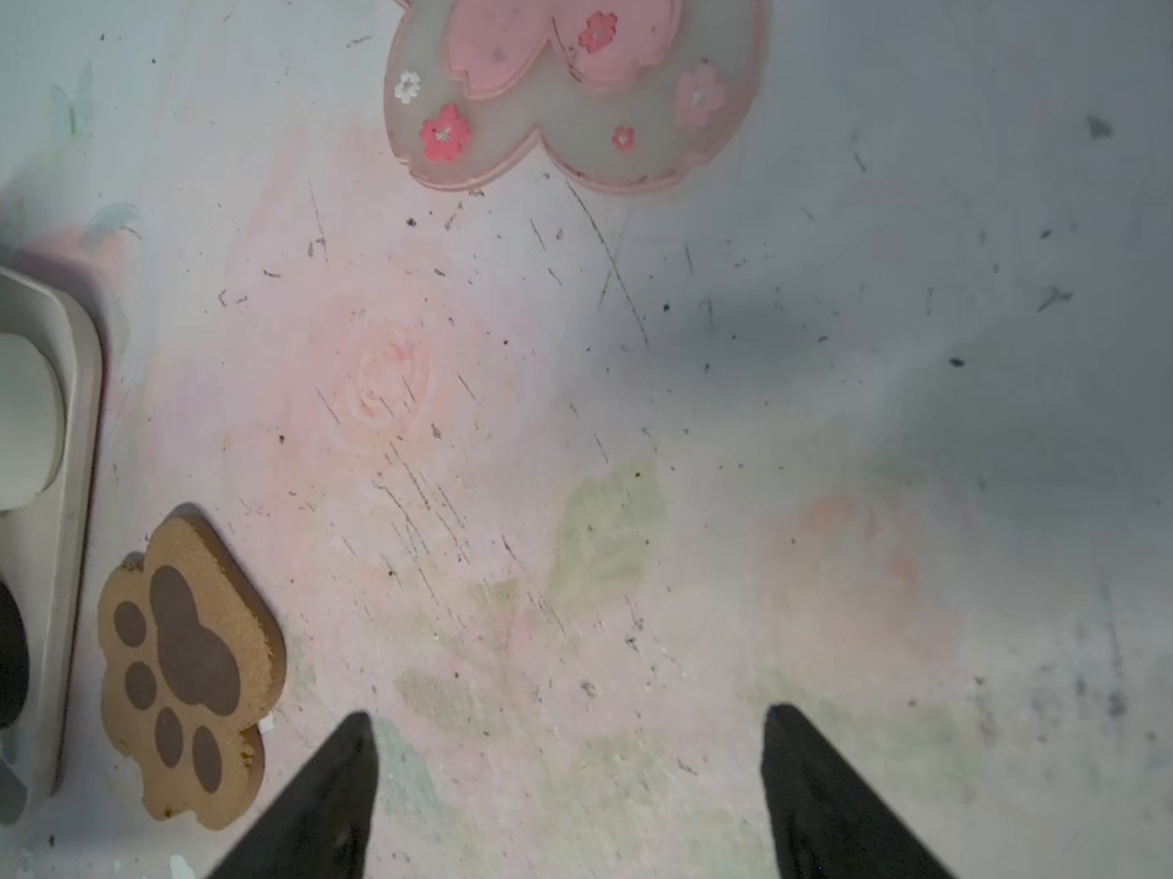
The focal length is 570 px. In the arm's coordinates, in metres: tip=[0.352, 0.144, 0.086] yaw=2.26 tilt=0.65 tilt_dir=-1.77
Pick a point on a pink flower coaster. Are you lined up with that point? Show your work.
Pink flower coaster: pixel (570, 31)
Going straight down, the gripper lands at: (668, 609)
Error right in the picture ≈ -0.027 m
Error up in the picture ≈ 0.157 m
Picture right, in the arm's axes = (cos(yaw), sin(yaw)) = (cos(2.26), sin(2.26)) = (-0.636, 0.772)
Picture up, in the arm's axes = (-sin(yaw), cos(yaw)) = (-0.772, -0.636)
Move = error right × picture right + error up × picture up = -0.027 × (-0.636, 0.772) + 0.157 × (-0.772, -0.636) = (-0.104, -0.121) m
Goal = tip + move = (0.352, 0.144) + (-0.104, -0.121) = (0.248, 0.023) m
Length of the move = √((-0.104)² + (-0.121)²) = 0.160 m
Lined up (within 0.02 m)? 0.160 ≥ 0.02, so no
